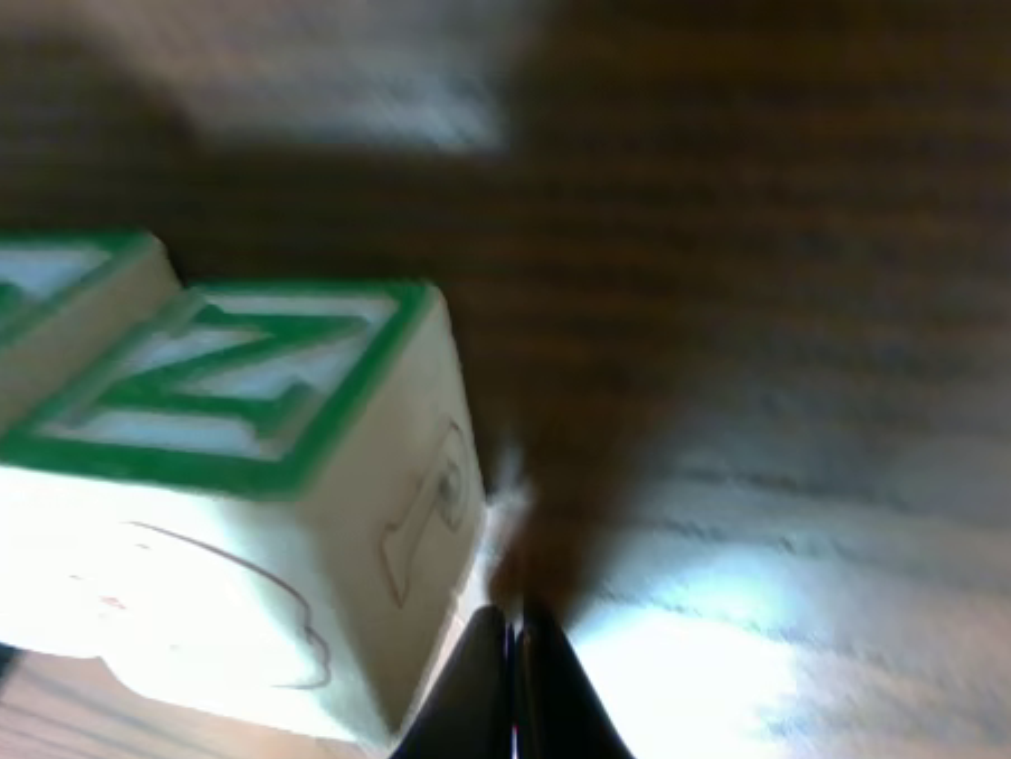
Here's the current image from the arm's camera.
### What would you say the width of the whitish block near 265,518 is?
Width-wise, the whitish block near 265,518 comes in at 4.1 cm.

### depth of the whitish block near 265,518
The depth of the whitish block near 265,518 is 4.9 cm.

